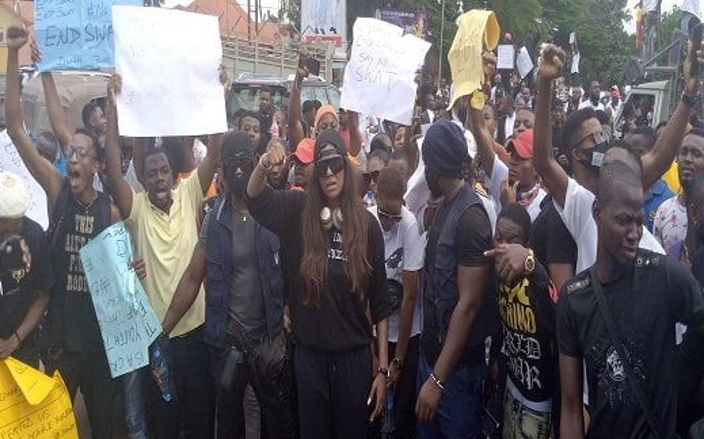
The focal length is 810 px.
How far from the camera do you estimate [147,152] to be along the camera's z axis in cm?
467

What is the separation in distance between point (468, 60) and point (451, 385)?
176 cm

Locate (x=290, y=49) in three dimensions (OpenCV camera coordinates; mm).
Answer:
(-2318, -6468, 30811)

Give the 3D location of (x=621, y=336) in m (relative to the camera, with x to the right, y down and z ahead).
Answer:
(0.87, 0.38, 2.61)

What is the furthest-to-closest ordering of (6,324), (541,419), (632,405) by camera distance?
(6,324)
(541,419)
(632,405)

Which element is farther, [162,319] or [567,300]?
[162,319]

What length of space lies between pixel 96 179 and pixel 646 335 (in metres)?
4.73

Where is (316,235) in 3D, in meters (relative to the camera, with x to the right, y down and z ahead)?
(-0.17, 0.07, 3.87)

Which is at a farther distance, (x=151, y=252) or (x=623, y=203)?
(x=151, y=252)

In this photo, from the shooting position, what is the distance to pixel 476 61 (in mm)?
4304

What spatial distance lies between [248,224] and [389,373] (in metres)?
1.07

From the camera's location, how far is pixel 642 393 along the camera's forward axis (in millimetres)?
2580

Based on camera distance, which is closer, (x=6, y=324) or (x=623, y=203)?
(x=623, y=203)

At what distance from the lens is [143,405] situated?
4483 mm

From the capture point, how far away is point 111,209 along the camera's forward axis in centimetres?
446

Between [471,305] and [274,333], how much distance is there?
1.19 m

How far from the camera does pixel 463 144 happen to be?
380cm

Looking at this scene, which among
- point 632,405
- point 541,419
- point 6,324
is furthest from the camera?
point 6,324

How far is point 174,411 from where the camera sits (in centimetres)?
450

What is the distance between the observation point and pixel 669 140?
3.48 m

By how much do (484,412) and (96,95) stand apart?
13434 millimetres

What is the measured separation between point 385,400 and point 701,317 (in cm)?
196

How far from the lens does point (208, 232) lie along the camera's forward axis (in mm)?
4348
